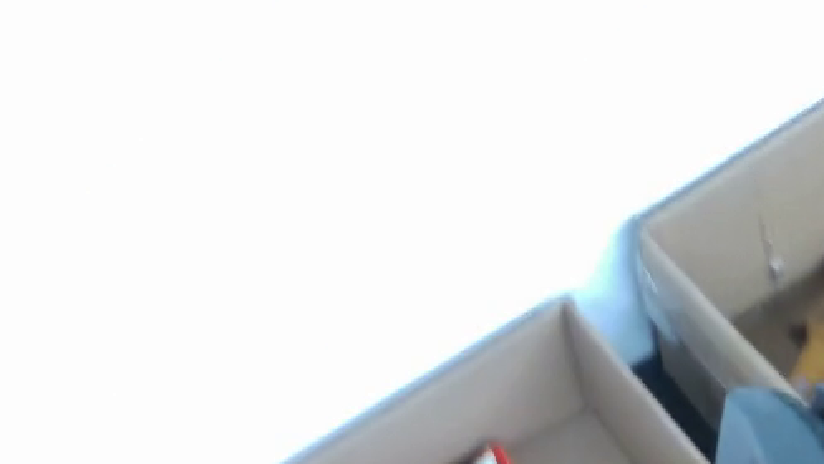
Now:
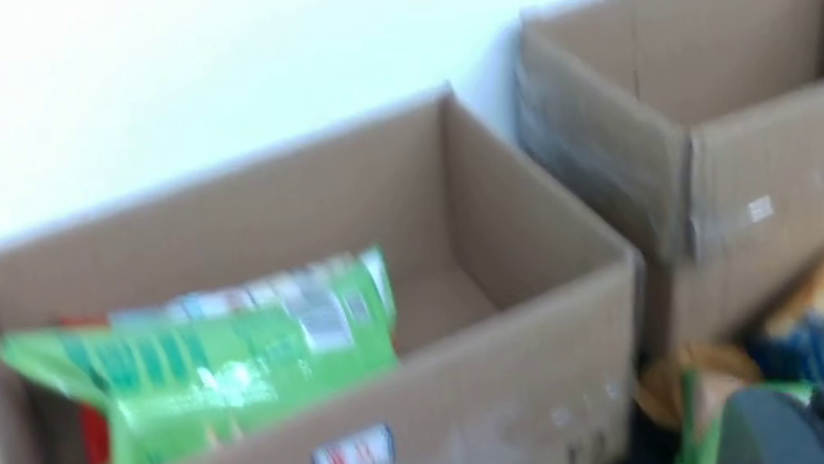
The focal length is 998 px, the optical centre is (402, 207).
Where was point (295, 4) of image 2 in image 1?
[410, 282]
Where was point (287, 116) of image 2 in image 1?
[413, 359]
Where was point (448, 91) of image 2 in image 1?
[567, 302]
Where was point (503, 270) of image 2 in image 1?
[641, 456]
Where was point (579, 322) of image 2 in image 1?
out of view
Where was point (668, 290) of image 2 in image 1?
out of view
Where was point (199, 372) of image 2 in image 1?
out of view
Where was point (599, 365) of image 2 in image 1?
out of view
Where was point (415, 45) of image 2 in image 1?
[530, 268]
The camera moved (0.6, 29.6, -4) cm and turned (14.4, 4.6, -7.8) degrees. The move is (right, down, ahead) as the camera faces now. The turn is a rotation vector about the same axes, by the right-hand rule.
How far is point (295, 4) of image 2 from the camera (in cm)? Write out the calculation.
In image 1: (410, 282)
Lens distortion: small
Corrected for the turn = (410, 282) rotated by (-14.4, -4.6, 7.8) degrees = (299, 540)
Disparity in y = 540 − 4 = 536 px
Pixels from centre = 540 − 207 = 333 px
Depth = (focal length × move down − pixels from centre × move ahead) / disparity = (998 × 29.6 − 333 × (-4)) / 536 = (29540.8 − (-1332)) / 536 = 30872.8 / 536 = 57.6 cm
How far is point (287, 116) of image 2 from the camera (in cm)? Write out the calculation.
In image 1: (413, 359)
Lens distortion: small
Corrected for the turn = (413, 359) rotated by (-14.4, -4.6, 7.8) degrees = (290, 627)
Disparity in y = 627 − 116 = 511 px
Pixels from centre = 627 − 207 = 420 px
Depth = (focal length × move down − pixels from centre × move ahead) / disparity = (998 × 29.6 − 420 × (-4)) / 511 = (29540.8 − (-1680)) / 511 = 31220.8 / 511 = 61.1 cm
